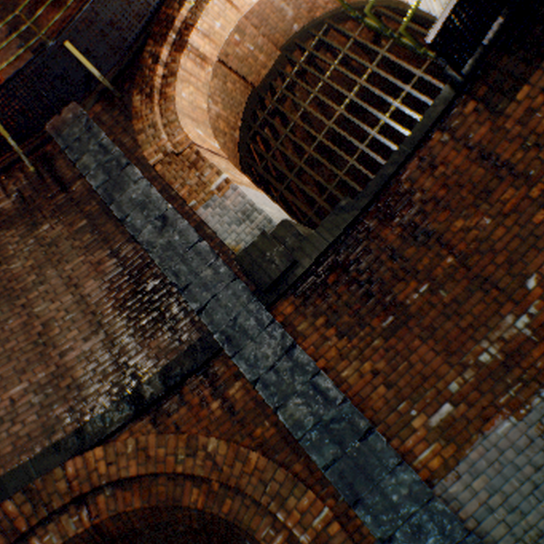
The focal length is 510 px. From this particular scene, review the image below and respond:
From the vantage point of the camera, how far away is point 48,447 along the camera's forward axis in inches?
216

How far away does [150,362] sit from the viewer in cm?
613

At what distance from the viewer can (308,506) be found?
196 inches

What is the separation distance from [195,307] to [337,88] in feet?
18.2

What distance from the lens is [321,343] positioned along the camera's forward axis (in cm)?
578

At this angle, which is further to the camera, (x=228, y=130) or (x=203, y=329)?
(x=228, y=130)

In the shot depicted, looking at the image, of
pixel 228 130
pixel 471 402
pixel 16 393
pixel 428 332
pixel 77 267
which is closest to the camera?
pixel 471 402

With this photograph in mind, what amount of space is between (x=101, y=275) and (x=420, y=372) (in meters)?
4.27

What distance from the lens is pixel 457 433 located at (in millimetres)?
5052

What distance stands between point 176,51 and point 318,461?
6.47 metres

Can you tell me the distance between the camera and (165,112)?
25.6ft

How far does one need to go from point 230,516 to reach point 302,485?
82 centimetres

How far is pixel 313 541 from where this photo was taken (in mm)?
4869

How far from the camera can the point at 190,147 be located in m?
7.46

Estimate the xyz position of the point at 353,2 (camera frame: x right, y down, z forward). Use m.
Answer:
(1.48, -5.00, 9.51)

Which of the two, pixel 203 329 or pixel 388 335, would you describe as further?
pixel 203 329

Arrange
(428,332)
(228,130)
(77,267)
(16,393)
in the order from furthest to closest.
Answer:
(228,130) → (77,267) → (16,393) → (428,332)

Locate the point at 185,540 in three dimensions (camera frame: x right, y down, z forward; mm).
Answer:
(-1640, 5009, 9522)

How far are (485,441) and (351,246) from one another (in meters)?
2.42

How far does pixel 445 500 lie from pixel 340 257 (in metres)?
2.69

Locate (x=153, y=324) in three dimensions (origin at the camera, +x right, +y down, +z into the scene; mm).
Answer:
(-1510, 664, 6381)

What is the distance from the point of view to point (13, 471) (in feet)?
17.4

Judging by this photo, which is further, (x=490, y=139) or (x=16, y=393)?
(x=16, y=393)
